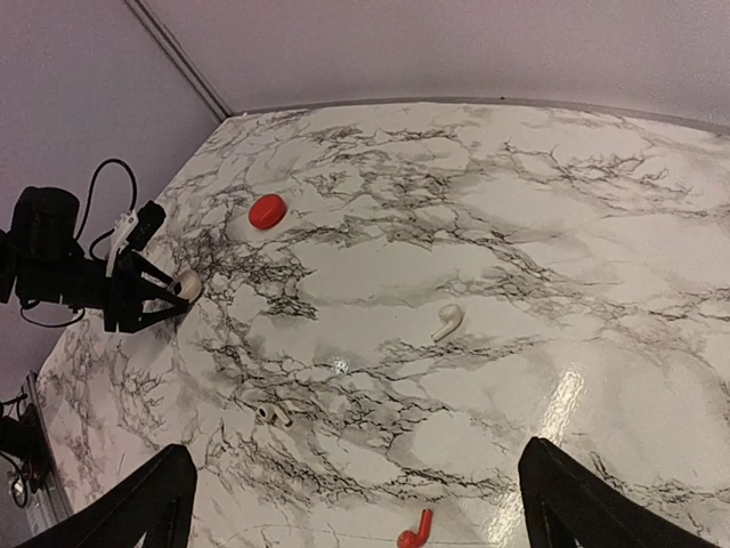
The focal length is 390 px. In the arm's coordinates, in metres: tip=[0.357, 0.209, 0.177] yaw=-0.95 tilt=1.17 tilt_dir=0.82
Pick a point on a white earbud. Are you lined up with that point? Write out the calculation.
White earbud: at (449, 314)
Going straight down, the gripper lands at: (468, 503)
Error right in the picture ≈ 0.006 m (measured in the arm's xy plane; from this camera angle, the point appears left of the landing spot)
Error up in the picture ≈ 0.139 m
Picture right, in the arm's axes = (cos(yaw), sin(yaw)) = (cos(-0.95), sin(-0.95)) = (0.582, -0.813)
Picture up, in the arm's axes = (-sin(yaw), cos(yaw)) = (0.813, 0.582)
Move = error right * picture right + error up * picture up = 0.006 * (0.582, -0.813) + 0.139 * (0.813, 0.582) = (0.116, 0.076) m
Goal = tip + move = (0.357, 0.209) + (0.116, 0.076) = (0.473, 0.285) m
Distance to move = sqrt(0.116^2 + 0.076^2) = 0.139 m
Lined up (within 0.02 m)? 0.139 >= 0.02, so no
